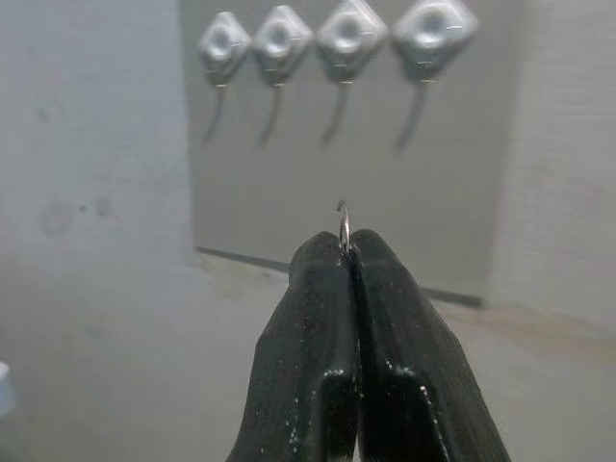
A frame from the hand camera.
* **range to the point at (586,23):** 23.2 centimeters
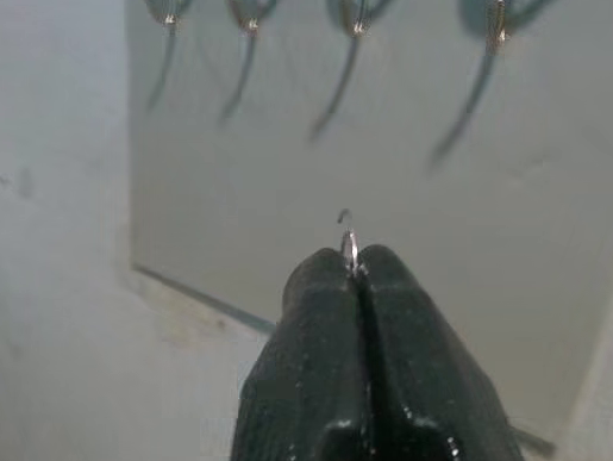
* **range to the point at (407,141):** 20.7 centimeters
